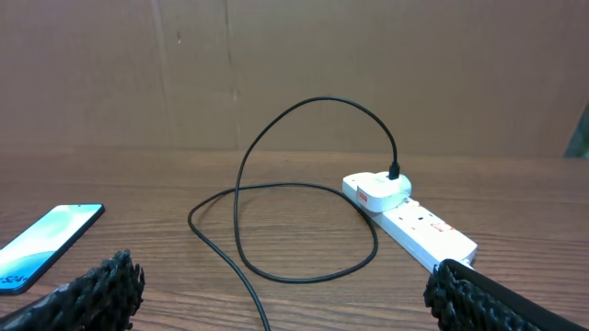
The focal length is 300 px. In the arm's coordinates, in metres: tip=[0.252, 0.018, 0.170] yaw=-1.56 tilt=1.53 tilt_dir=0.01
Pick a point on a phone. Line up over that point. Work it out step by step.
Phone: pixel (29, 254)
Going straight down, the gripper lands: below the image
Gap right in the image ≈ -0.318 m
Gap up in the image ≈ 0.197 m
Image right, in the arm's axes = (cos(yaw), sin(yaw)) = (cos(-1.56), sin(-1.56)) = (0.011, -1.000)
Image up, in the arm's axes = (-sin(yaw), cos(yaw)) = (1.000, 0.011)
Move = gap right * image right + gap up * image up = -0.318 * (0.011, -1.000) + 0.197 * (1.000, 0.011) = (0.194, 0.320) m
Goal = tip + move = (0.252, 0.018) + (0.194, 0.320) = (0.446, 0.338) m
Length of the move = sqrt(0.194^2 + 0.320^2) = 0.374 m
Lined up before moving (within 0.02 m)? 0.374 >= 0.02, so no
